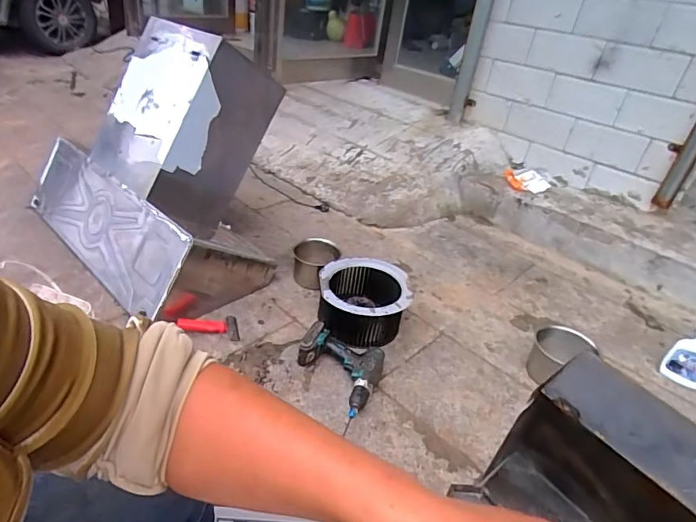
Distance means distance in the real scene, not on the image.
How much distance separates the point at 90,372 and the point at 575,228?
1.85 m

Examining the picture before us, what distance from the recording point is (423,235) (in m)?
1.80

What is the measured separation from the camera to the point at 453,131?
228.9 cm

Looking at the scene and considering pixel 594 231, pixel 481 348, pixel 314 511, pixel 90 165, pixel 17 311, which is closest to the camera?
pixel 17 311

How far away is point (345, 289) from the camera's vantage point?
4.474ft

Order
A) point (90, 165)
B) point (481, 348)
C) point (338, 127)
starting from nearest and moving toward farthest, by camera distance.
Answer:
point (481, 348) < point (90, 165) < point (338, 127)

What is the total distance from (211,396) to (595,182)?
2126 mm

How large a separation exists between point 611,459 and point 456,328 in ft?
3.35

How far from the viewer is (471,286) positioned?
62.06 inches

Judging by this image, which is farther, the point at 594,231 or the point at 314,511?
the point at 594,231

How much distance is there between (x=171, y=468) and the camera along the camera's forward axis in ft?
1.00

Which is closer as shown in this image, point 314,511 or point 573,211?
point 314,511

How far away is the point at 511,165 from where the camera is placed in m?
2.18

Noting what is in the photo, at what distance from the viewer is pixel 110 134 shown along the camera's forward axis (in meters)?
1.43

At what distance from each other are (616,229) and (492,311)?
0.68 m

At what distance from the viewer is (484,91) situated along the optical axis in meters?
2.29

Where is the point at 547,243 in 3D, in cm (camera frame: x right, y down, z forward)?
(77.1, -6.7, 184.3)

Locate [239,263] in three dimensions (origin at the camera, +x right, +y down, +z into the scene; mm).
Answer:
(-325, 8, 1346)

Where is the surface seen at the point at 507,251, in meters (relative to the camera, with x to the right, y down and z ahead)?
(0.604, -0.038, 1.802)

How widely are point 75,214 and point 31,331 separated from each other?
140.3 cm

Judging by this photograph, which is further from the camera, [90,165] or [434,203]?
[434,203]

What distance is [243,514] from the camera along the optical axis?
74.7 centimetres

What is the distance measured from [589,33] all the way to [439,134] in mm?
719
